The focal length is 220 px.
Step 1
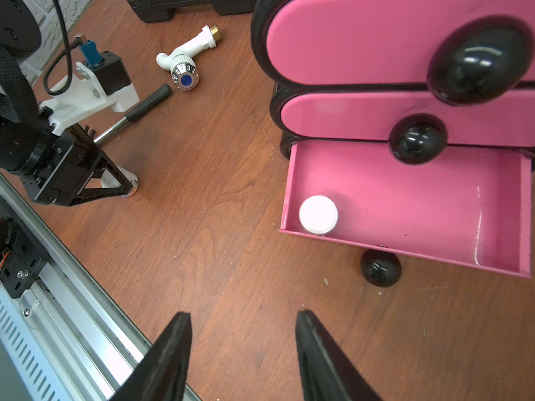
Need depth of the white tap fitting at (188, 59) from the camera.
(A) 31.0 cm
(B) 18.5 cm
A
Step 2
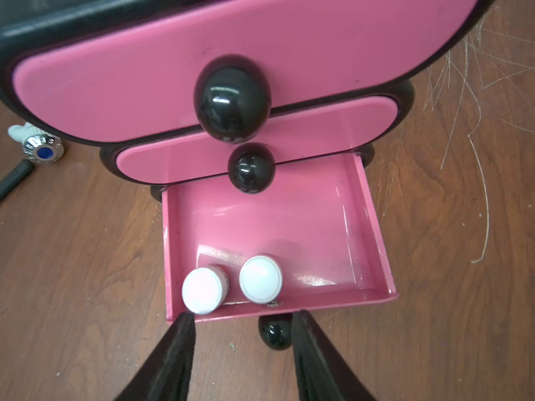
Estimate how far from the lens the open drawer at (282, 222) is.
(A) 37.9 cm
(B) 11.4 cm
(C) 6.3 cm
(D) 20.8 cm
D
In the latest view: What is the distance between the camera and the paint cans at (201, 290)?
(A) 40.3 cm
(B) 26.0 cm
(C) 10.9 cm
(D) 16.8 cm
D
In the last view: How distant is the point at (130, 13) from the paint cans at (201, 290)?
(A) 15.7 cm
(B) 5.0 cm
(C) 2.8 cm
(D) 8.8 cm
A
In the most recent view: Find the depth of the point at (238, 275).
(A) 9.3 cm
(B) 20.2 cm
B
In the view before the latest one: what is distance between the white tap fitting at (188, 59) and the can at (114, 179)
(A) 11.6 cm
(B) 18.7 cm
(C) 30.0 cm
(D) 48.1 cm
B
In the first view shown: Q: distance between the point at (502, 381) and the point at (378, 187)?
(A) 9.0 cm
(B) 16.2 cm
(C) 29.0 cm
B
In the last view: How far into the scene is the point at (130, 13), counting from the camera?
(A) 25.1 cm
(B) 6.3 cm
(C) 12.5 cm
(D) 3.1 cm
B
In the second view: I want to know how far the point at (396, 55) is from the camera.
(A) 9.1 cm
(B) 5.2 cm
A
